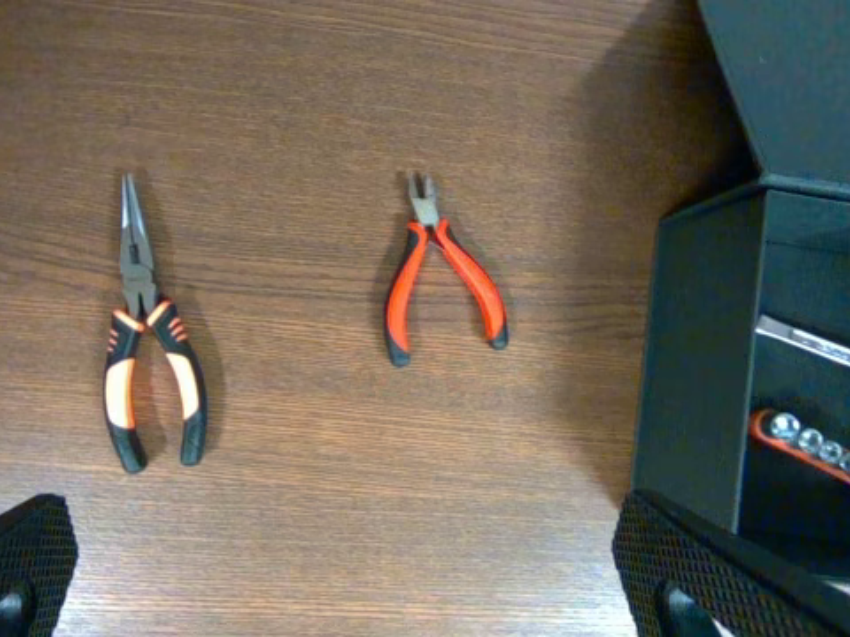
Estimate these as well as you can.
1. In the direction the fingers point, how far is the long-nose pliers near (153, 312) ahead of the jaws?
0.214 m ahead.
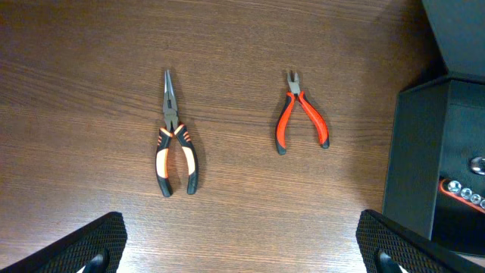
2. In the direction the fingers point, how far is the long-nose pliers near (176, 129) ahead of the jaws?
0.219 m ahead.
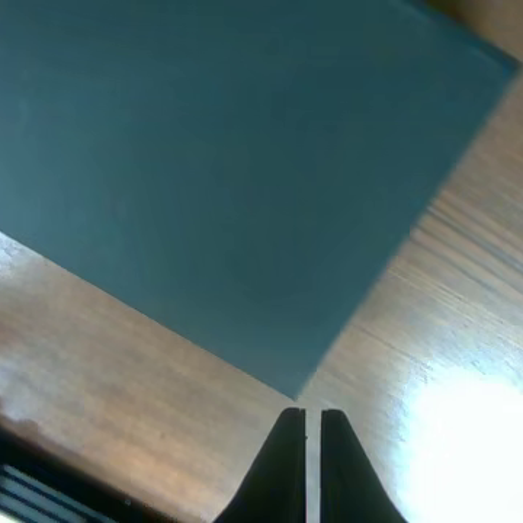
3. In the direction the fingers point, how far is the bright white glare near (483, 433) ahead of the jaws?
0.176 m ahead.
